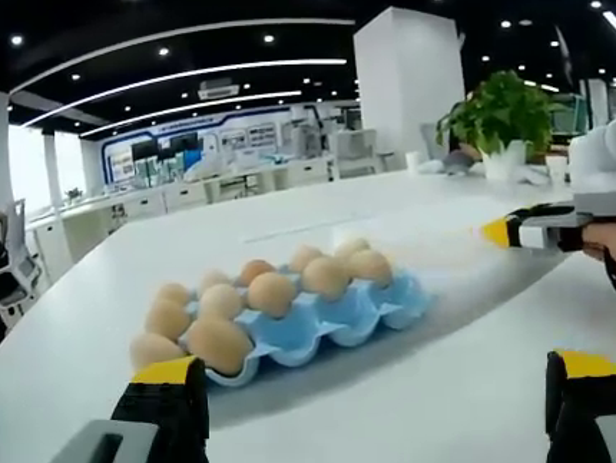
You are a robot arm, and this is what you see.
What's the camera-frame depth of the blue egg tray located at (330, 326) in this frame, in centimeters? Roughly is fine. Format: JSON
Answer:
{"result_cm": 21}
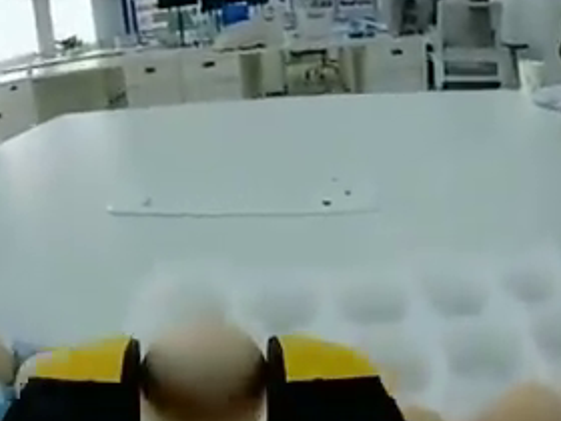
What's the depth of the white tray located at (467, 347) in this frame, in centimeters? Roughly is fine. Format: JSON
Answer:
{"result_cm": 20}
